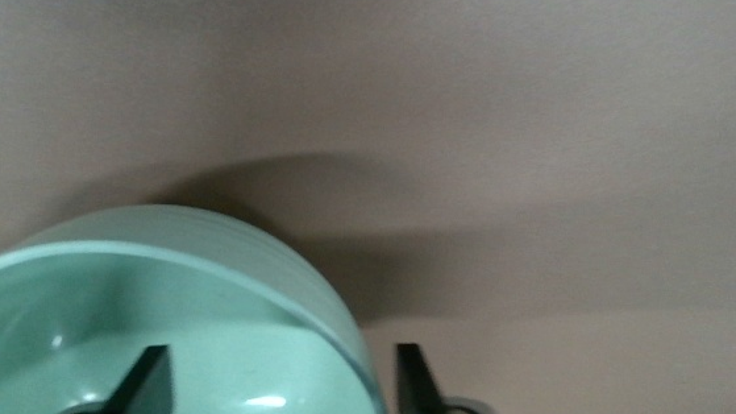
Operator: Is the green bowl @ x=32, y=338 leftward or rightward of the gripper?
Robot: Left
